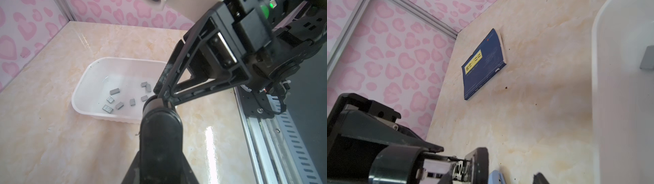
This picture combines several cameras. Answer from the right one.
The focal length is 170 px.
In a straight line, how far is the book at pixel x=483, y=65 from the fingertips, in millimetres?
421 millimeters.

